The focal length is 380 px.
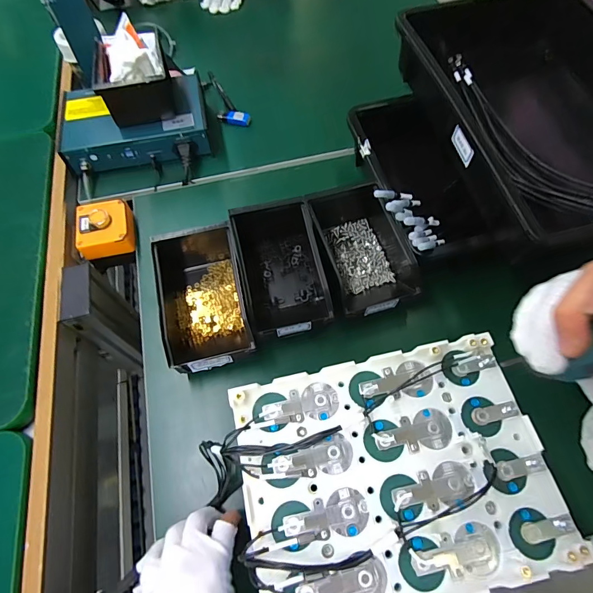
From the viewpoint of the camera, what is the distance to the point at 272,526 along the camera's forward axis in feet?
0.936

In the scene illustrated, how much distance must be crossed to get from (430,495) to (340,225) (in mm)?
389

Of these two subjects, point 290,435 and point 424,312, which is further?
point 424,312

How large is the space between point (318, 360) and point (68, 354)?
1.065ft

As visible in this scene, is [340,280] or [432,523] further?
[340,280]

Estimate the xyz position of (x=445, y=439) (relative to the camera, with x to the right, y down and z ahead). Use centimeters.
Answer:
(12.1, 11.6, 31.1)

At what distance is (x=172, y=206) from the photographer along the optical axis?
24.33 inches

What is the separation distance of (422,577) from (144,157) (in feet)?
2.154

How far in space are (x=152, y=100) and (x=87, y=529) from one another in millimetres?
601

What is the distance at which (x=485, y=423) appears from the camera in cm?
31.5

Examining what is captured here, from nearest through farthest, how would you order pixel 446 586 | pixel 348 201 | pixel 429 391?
pixel 446 586 < pixel 429 391 < pixel 348 201

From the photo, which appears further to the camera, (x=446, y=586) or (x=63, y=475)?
(x=63, y=475)

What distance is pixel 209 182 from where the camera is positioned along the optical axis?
0.640 metres

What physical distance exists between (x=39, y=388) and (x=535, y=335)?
0.501 m

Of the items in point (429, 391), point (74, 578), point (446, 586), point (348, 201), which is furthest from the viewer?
point (348, 201)

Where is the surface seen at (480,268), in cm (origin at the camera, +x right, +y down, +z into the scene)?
(24.2, -3.6, 50.2)

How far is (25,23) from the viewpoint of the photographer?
138.5 cm

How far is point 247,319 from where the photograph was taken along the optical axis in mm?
448

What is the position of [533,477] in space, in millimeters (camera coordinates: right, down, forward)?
(184, 140, 297)

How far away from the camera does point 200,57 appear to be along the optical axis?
2.648 ft

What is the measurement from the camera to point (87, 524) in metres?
0.459

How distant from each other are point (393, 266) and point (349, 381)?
0.834ft

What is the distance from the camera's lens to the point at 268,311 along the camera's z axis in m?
0.519
